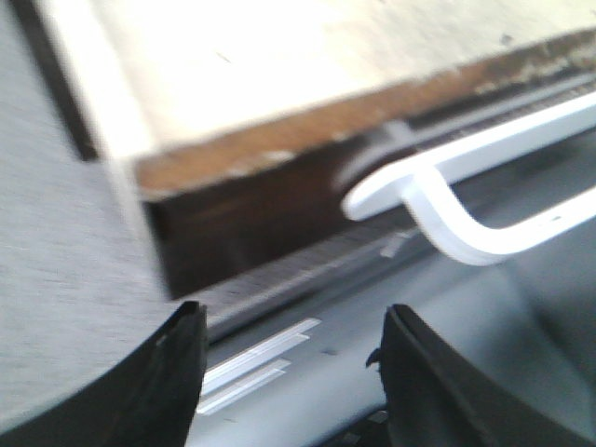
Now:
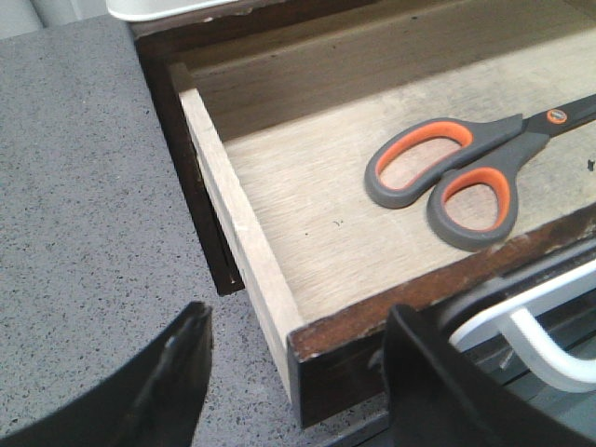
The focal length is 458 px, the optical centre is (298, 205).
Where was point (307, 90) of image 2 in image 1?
out of view
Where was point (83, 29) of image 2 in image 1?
out of view
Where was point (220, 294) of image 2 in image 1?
[83, 163]
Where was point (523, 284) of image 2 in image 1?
[439, 137]
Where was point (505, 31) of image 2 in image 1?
out of view
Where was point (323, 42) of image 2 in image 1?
out of view
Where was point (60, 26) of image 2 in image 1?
out of view
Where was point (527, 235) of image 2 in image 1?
[458, 69]
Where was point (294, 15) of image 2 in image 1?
out of view
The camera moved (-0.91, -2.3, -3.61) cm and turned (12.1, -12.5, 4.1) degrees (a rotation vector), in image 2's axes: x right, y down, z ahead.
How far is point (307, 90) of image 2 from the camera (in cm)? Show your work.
Match in image 1: out of view, so can't triangulate
Depth by eye ≈ 29.7 cm
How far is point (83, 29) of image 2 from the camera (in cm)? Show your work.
Match in image 1: out of view, so can't triangulate
Depth by eye ≈ 62.2 cm
